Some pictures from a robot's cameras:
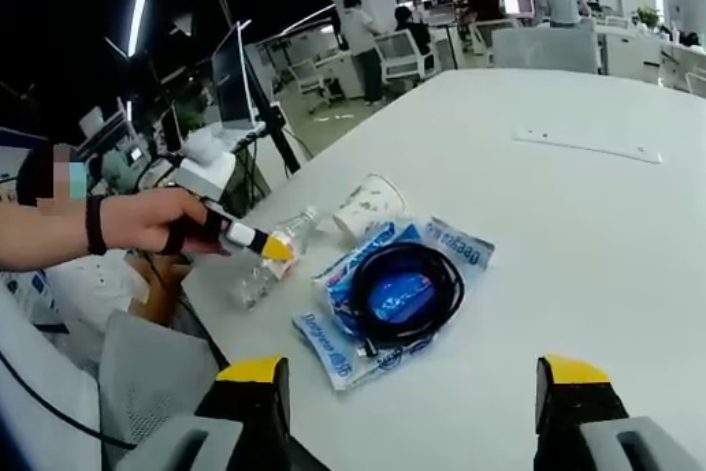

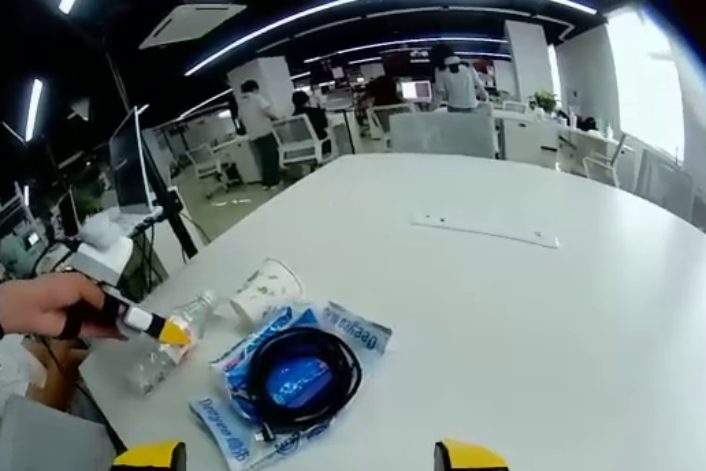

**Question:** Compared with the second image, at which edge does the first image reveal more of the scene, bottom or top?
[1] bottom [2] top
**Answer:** 1

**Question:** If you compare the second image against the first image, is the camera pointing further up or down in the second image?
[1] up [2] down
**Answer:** 1

